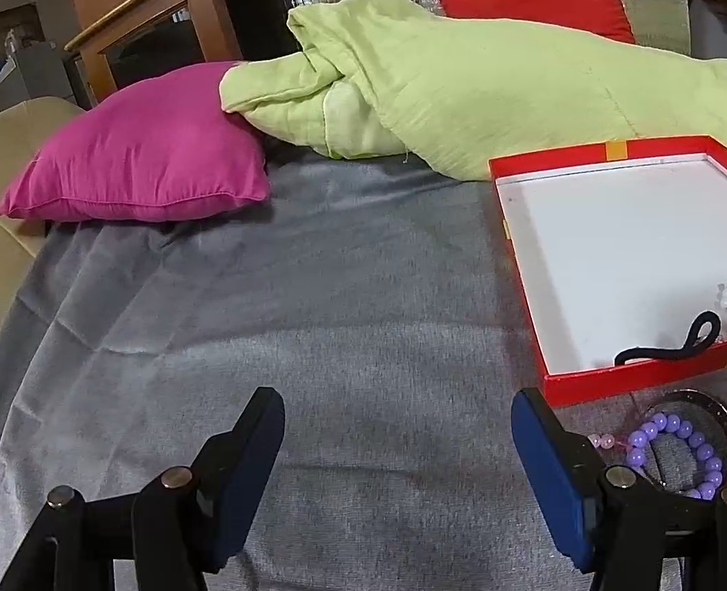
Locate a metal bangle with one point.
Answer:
(702,405)

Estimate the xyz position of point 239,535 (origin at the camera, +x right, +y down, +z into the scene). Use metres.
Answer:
(-0.027, 0.050, 0.075)

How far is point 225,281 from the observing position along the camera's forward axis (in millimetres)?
418

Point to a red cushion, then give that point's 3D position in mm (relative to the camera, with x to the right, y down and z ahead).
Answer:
[538, 1], at (362, -629, 678)

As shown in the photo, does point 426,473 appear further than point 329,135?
No

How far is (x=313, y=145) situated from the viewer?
1.507 feet

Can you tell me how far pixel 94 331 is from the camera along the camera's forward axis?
16.33 inches

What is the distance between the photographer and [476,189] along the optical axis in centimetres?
41.4

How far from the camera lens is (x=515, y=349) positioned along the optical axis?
0.819 ft

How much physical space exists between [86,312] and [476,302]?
427 mm

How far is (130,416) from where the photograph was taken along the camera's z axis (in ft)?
0.98

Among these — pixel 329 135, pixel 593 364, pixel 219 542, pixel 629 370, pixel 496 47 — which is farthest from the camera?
pixel 329 135

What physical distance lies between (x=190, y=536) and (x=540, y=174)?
41.5cm

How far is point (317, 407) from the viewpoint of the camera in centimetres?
25.6

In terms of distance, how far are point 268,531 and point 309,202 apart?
398 millimetres

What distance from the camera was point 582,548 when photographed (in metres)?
0.06

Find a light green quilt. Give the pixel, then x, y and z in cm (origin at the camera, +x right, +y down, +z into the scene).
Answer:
(531, 90), at (16.6, -20.6, 36.1)

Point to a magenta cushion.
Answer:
[142,159]

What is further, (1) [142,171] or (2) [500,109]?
(1) [142,171]

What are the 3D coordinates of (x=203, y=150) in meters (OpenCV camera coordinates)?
(-0.191, -0.169, 0.451)

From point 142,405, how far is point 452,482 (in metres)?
0.25
